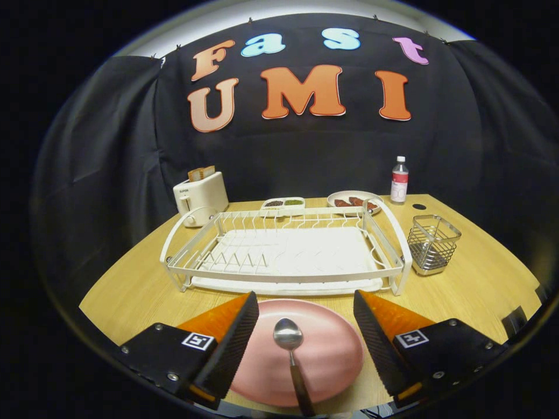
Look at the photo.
Operator: Along the viewing direction, how far away is the cream toaster?
Robot: About 55.0cm
Operator: the pink plate or the point at (404, 189) nearer to camera
Robot: The pink plate
Operator: What is the distance between the camera and the metal spoon?
Robot: About 17.7cm
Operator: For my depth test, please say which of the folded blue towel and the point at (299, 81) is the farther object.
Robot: No folded blue towel in this image
Operator: what depth is the bottle at
Robot: About 53.3cm
